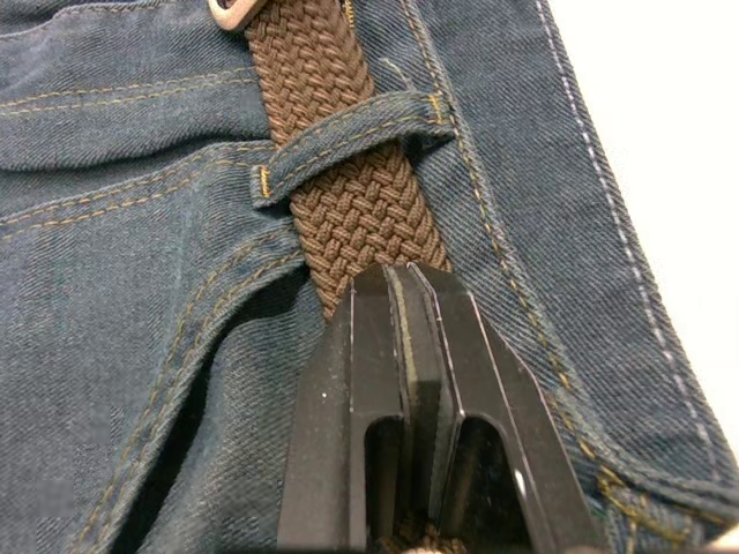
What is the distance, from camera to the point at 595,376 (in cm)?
7.8

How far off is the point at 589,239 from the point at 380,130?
0.160 ft

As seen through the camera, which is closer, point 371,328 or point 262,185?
point 371,328

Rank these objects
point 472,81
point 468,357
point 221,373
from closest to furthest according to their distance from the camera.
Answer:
point 468,357 < point 221,373 < point 472,81

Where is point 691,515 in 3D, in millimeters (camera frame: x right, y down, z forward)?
(47, 35, 64)

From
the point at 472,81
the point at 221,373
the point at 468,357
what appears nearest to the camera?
the point at 468,357

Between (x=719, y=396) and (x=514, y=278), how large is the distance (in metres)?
0.042

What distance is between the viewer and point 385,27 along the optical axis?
0.114 metres

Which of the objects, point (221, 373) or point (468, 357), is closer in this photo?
point (468, 357)

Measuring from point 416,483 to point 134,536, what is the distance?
48mm

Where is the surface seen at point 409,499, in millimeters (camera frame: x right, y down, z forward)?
(6, 33, 66)

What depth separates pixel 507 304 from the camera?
0.279 feet

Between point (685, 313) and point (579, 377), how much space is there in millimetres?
28

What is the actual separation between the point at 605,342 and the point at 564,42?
77mm

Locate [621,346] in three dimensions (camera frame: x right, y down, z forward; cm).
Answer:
(4.9, 1.4, 8.5)

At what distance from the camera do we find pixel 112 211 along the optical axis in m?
0.115

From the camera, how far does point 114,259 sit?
4.31 inches

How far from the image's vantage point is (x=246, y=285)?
0.293 feet

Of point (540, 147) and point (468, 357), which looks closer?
point (468, 357)

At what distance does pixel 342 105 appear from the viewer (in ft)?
0.326

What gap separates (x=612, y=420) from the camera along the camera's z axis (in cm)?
7.5

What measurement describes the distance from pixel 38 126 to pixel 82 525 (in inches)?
4.13

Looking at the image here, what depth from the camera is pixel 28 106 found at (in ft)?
0.414
